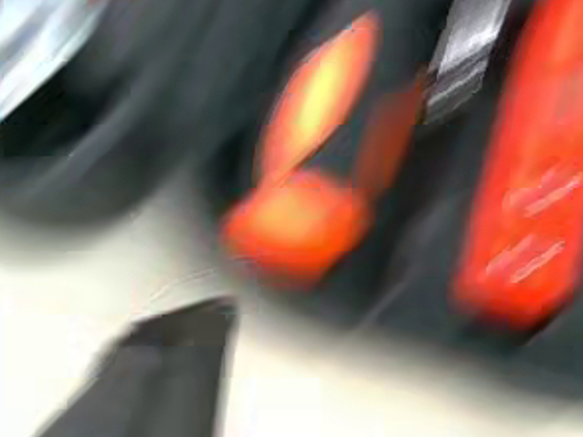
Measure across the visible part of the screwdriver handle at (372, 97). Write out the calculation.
Physical size ≈ 2.7 cm
Endpoints: (296, 61), (417, 119)
Size in the image = √((417 − 296)² + (119 − 61)²) = 134 px
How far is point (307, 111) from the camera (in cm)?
14.7
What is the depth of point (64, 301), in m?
0.16
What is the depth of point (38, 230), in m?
0.14
